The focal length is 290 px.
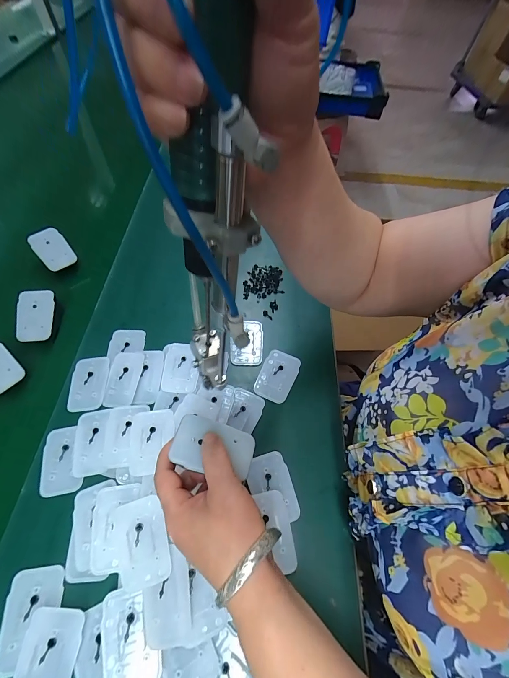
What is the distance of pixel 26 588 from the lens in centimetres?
26.4

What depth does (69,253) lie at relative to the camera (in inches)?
18.04

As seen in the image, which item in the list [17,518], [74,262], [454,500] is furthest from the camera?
[74,262]

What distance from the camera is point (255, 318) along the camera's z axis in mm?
433

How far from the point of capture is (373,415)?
0.254 meters

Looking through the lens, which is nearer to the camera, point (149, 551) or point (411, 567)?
point (411, 567)

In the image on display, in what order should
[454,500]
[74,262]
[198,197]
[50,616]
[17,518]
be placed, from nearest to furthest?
[198,197] < [454,500] < [50,616] < [17,518] < [74,262]

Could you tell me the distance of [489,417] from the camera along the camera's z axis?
182 mm

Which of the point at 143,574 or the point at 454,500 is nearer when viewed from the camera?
the point at 454,500

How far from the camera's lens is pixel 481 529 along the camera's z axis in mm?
167

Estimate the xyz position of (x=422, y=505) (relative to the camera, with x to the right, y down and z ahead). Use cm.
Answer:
(11.3, 11.2, 19.6)

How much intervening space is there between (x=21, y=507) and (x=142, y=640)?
0.567 feet

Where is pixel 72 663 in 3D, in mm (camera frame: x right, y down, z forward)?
(-151, 270, 242)

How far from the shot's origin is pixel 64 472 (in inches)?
12.41

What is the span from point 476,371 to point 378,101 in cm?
145.3

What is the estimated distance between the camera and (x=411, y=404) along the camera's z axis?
222 mm

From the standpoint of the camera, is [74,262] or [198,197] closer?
[198,197]

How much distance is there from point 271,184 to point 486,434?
20.0cm

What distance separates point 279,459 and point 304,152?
295 mm

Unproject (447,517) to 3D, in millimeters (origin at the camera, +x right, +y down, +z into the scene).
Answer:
(119, 110, 179)

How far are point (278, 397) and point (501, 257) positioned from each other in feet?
0.831

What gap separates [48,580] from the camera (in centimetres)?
26.9

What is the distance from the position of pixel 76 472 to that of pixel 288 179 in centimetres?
34.7
